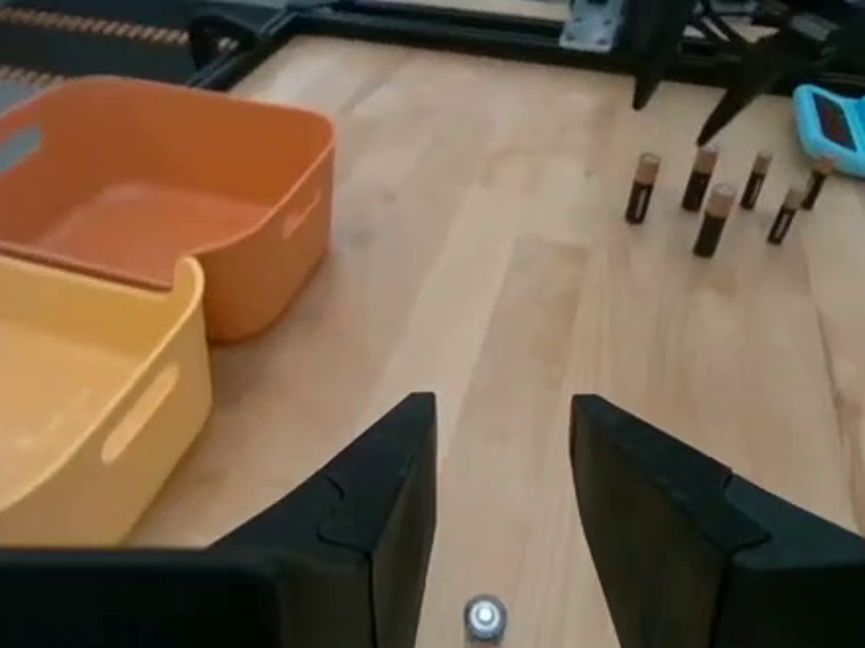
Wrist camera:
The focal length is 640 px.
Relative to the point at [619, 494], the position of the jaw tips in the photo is higher.
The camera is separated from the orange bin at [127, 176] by 44.5 cm.
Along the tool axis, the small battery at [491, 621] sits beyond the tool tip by 7.1 cm.
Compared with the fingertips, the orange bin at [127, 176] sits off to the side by 24.1 cm to the left.
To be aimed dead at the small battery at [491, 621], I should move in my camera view down.
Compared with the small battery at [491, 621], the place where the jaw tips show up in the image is higher.
